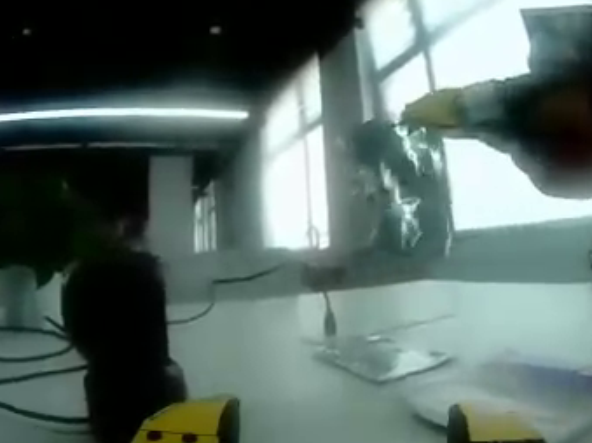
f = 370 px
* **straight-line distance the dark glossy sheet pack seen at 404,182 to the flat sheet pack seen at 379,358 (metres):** 0.24
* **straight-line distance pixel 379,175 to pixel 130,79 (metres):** 3.34
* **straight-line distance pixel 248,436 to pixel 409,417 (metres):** 0.12
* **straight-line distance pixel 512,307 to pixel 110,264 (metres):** 0.67
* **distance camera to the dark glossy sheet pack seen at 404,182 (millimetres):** 295
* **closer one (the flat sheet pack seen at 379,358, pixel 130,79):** flat sheet pack seen at 379,358
